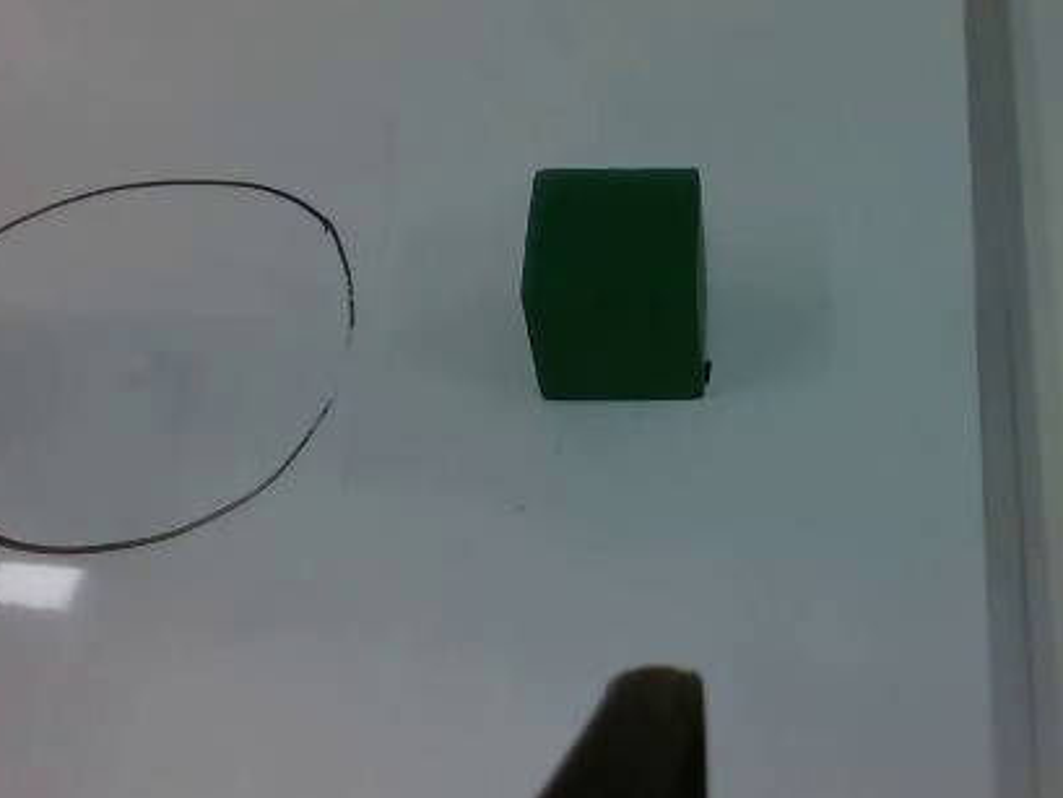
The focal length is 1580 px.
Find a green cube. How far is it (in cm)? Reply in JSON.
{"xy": [617, 282], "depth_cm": 43.0}
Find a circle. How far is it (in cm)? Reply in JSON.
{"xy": [152, 365], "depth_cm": 48.5}
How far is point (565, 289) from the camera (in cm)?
43.0
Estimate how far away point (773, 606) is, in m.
0.42
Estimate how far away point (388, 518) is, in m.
0.45
